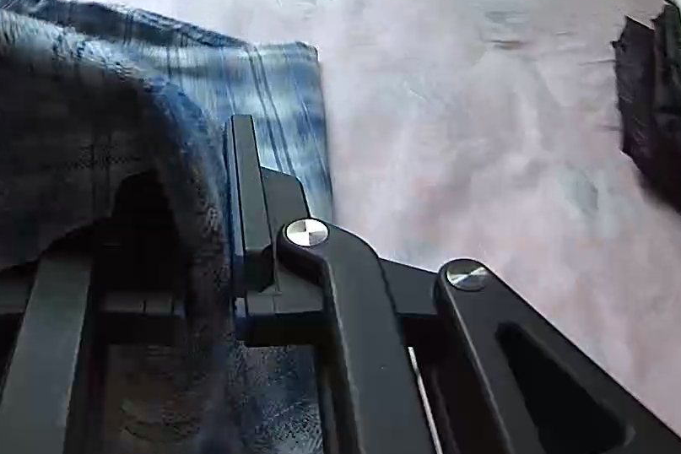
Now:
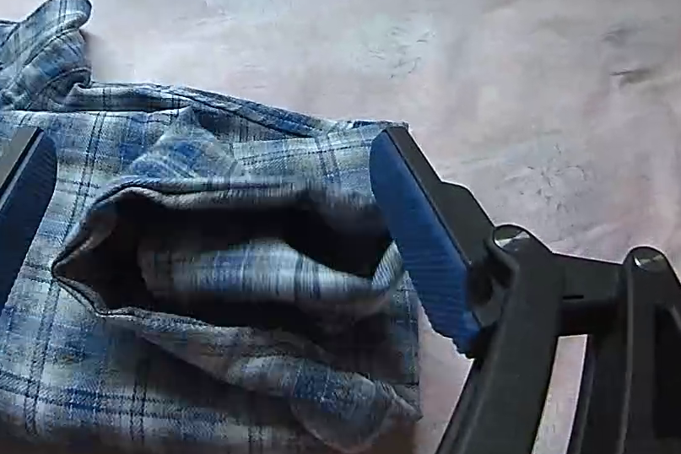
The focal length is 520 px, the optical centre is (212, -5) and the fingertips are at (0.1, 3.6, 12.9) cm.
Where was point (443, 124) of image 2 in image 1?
[345, 53]
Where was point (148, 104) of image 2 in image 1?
[107, 15]
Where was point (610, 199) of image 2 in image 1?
[483, 120]
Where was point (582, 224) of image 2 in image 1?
[458, 133]
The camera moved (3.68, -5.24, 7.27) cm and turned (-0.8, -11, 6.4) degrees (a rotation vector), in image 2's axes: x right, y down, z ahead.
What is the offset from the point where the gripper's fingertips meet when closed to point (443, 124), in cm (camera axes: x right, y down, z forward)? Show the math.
Match in image 1: (345, 53)
Lens distortion: too large to triangulate
Depth ≈ 27.5 cm
Right of the camera ≈ 13.4 cm
Down from the camera ≈ 7.5 cm
Offset = (right, down, depth) − fingertips = (13.4, 7.5, 27.5) − (0.1, 3.6, 12.9) = (13.3, 3.9, 14.6) cm
If I closed now, would that point be between the fingertips? no
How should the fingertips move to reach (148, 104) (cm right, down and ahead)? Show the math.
Match in image 1: (107, 15)
Lens distortion: small
With the camera's turn undone = (107, 15) rotated by (0.8, 11, -6.4) degrees = (210, 13)
Parallax in y = 13 − 104 = -91 px
Pixels from centre = 13 − (-5) = 18 px
Depth = (focal length × move down − pixels from centre × move ahead) ÷ parallax = (520 × (-5.24) − 18 × 7.27) ÷ (-91) = (-2724.8 − 130.86) ÷ (-91) = -2855.66 ÷ (-91) = 31.4 cm
Right of the camera = (x − centre x) × depth ÷ focal length = (148 − 212) × 31.4 ÷ 520 = -3.9 cm
Down from the camera = (y − centre y) × depth ÷ focal length = (104 − (-5)) × 31.4 ÷ 520 = 6.6 cm
Offset = (right, down, depth) − fingertips = (-3.9, 6.6, 31.4) − (0.1, 3.6, 12.9) = (-4.0, 3.0, 18.5) cm
If I closed now, would that point be between the fingertips? no
